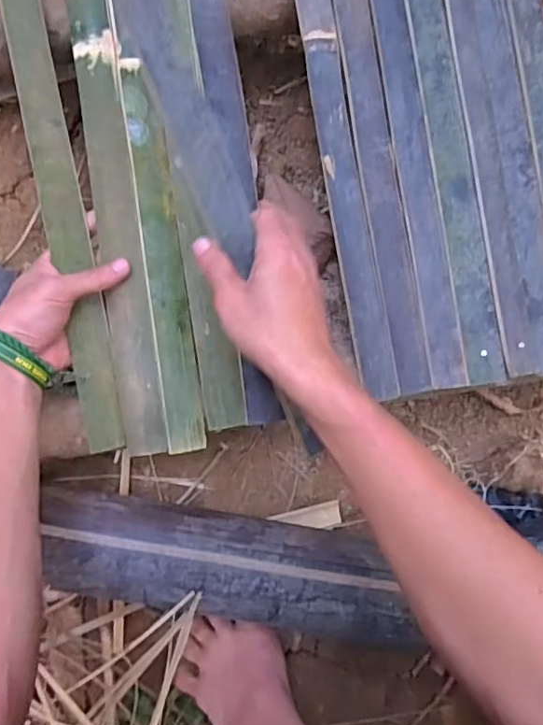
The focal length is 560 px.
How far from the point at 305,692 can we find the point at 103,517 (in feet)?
0.95

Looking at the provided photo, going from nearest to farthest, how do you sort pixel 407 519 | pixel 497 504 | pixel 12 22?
1. pixel 407 519
2. pixel 12 22
3. pixel 497 504

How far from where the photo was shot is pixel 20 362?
43.5 cm

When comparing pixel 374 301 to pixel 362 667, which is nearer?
pixel 374 301

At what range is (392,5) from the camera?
19.13 inches

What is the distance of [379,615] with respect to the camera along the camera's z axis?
0.48 m

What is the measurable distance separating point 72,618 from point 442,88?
0.60 meters

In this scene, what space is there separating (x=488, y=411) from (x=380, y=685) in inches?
11.98

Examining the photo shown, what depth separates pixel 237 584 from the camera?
47.3 centimetres

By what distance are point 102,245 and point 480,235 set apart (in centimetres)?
32.6

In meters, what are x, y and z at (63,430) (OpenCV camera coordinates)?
(-0.181, 0.058, 0.501)

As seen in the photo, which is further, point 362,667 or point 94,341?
point 362,667

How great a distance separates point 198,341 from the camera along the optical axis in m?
0.48

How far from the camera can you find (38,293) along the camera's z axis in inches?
17.02

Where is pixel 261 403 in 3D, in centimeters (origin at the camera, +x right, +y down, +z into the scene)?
(-0.8, 3.4, 47.8)

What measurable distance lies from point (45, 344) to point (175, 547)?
195mm

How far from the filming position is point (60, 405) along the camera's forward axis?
50.3cm

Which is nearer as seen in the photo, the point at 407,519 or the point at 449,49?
the point at 407,519

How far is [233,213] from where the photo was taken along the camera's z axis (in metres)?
0.42

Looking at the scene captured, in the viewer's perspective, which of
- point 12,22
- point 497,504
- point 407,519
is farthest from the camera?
point 497,504

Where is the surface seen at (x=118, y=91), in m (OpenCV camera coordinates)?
(-0.129, -0.228, 0.470)

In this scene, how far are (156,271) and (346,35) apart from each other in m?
0.27

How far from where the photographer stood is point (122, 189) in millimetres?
471
